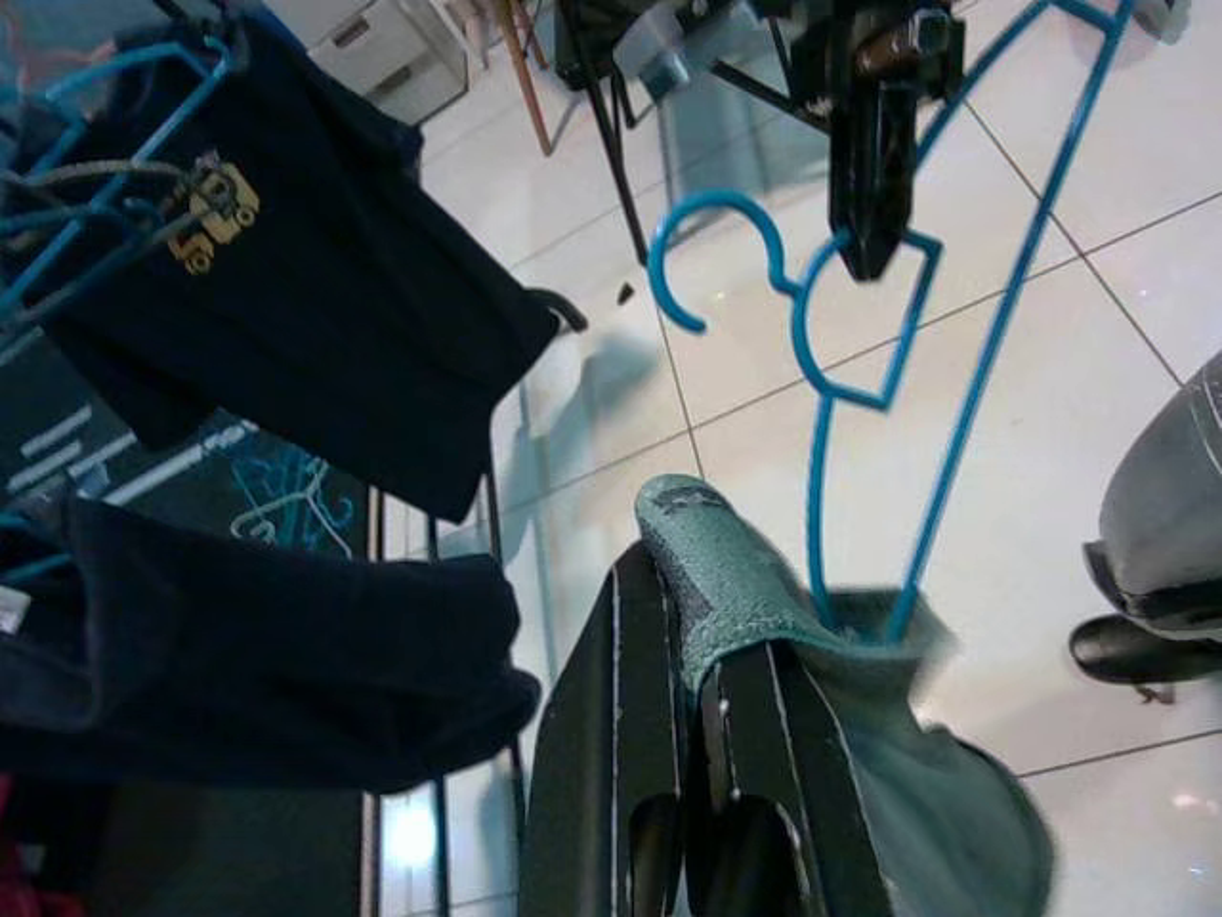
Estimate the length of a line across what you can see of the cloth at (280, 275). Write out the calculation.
Actual size: about 47.4 cm
Opposite edges: (131, 190), (499, 401)
Apparent size = sqrt((499 - 131)^2 + (401 - 190)^2) = 424 px
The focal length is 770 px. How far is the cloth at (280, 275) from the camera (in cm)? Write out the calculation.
Depth = focal length * actual size / apparent size = 770 * 47.4 / 424 = 86.1 cm
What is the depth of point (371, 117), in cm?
82.6
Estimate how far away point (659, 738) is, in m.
0.070
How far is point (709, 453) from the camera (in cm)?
116.1
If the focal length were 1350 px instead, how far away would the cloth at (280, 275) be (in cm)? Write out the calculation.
Depth = focal length * actual size / apparent size = 1350 * 47.4 / 424 = 150.9 cm
